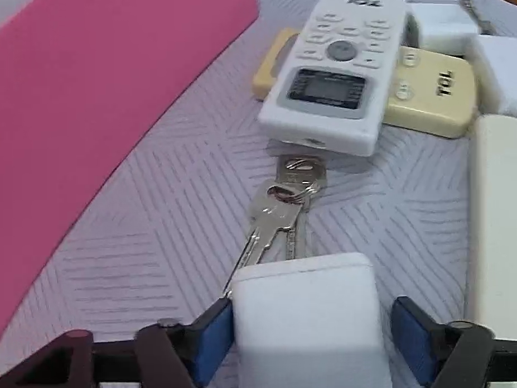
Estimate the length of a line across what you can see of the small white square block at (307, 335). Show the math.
Real size ~ 4.6 cm
Opposite edges: (235, 343), (383, 327)
Size in the image = sqrt((383 - 235)**2 + (343 - 327)**2) = 149 px
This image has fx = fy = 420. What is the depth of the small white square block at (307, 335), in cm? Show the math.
Depth = focal length * real size / size in the image = 420 * 4.6 / 149 = 13.0 cm
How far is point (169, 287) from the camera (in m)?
0.18
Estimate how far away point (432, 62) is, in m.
0.22
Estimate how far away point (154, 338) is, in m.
0.09
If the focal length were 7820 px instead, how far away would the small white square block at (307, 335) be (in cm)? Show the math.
Depth = focal length * real size / size in the image = 7820 * 4.6 / 149 = 241.4 cm
